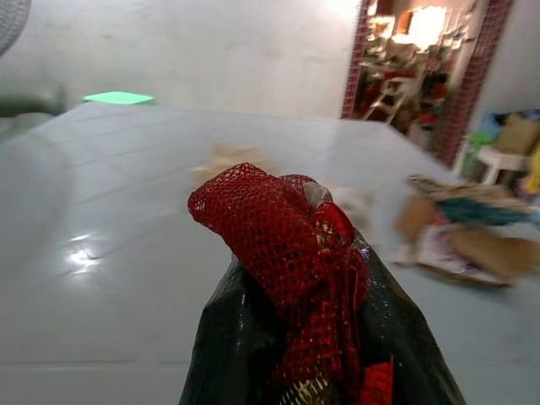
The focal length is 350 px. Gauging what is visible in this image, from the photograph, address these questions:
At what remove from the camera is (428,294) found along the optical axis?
295 millimetres

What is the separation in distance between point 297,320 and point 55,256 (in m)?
0.303

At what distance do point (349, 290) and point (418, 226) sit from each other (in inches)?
13.11

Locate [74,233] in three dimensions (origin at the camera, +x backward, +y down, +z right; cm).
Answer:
(-32.8, 2.8, -19.0)

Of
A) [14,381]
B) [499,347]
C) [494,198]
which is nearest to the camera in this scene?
[14,381]

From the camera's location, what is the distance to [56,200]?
383 mm

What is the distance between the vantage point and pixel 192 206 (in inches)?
3.17

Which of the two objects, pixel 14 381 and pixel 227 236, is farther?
pixel 14 381

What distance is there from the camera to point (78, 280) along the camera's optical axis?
0.890 feet

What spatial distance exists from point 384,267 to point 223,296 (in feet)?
0.108

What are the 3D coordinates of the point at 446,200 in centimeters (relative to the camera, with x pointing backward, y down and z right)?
(-40.5, -0.4, 20.4)

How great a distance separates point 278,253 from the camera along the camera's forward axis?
6.3cm

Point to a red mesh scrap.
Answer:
[283, 253]

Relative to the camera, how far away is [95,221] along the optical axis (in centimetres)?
35.0

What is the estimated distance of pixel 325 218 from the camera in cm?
7.3

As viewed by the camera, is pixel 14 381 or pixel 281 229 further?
pixel 14 381

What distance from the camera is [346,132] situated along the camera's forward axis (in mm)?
867
